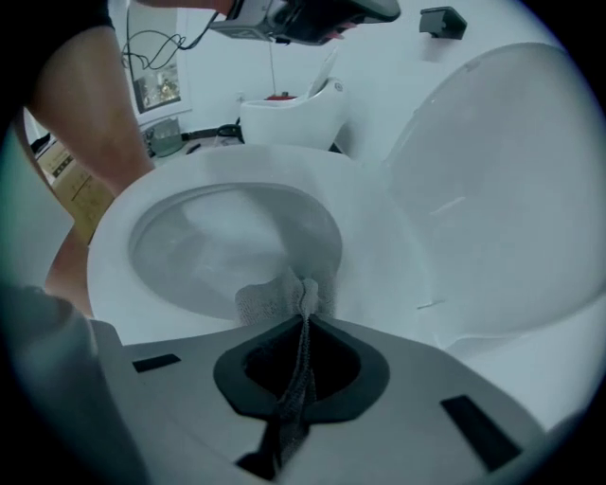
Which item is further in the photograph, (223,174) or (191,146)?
(191,146)

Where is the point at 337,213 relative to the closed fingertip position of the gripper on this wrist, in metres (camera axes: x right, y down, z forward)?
(0.054, -0.097, 0.100)

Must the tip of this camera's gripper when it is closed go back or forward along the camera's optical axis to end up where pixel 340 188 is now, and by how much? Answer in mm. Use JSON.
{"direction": "forward", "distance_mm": 115}

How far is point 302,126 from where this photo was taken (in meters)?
0.67

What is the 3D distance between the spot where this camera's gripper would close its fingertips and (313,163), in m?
0.23

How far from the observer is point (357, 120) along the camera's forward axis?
31.27 inches

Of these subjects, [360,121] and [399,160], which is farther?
[360,121]

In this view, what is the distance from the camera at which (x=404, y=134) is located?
7.87 inches

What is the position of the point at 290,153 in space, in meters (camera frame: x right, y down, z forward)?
(-0.027, -0.161, 0.233)

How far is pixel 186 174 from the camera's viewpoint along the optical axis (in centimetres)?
19.0

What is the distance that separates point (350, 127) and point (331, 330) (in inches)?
49.59

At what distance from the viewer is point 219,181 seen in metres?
0.21

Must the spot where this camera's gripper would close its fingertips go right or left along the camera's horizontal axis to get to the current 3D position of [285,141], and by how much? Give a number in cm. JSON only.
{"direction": "left", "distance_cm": 11.1}

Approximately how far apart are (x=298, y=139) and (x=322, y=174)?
0.71 m

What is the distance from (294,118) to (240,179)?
0.70 m

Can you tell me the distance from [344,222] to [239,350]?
0.19 meters

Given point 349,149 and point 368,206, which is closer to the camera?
point 368,206

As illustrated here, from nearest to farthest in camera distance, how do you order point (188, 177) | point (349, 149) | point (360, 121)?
point (188, 177) → point (360, 121) → point (349, 149)

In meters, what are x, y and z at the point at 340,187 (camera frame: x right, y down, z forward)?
(0.057, -0.092, 0.222)

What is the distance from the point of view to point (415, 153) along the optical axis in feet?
0.64

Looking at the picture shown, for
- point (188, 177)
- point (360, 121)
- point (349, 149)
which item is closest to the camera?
point (188, 177)

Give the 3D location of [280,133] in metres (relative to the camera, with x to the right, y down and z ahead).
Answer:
(-0.141, -0.629, 0.695)

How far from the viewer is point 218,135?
3.377ft

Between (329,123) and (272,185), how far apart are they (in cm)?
74.6

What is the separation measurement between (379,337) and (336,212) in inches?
6.68

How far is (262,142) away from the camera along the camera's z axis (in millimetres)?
745

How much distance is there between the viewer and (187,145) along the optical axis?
1.01 metres
